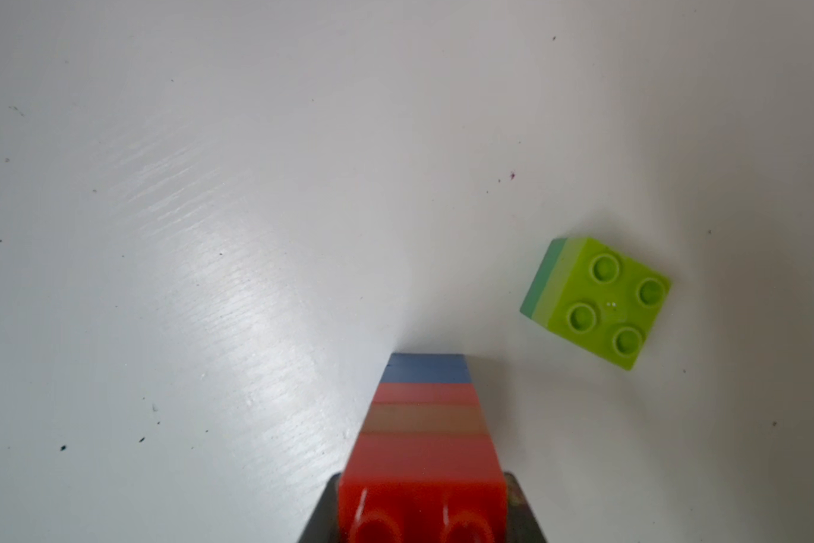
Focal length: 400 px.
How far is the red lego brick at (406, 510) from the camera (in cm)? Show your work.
Real span ≈ 2.8 cm
Opposite edges: (338, 510), (506, 510)
Span in the image = 506 - 338 = 168 px
Depth = focal length × real span / span in the image = 400 × 2.8 / 168 = 6.7 cm
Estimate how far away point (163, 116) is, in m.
0.16
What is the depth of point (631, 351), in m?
0.13
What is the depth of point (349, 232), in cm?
16.4
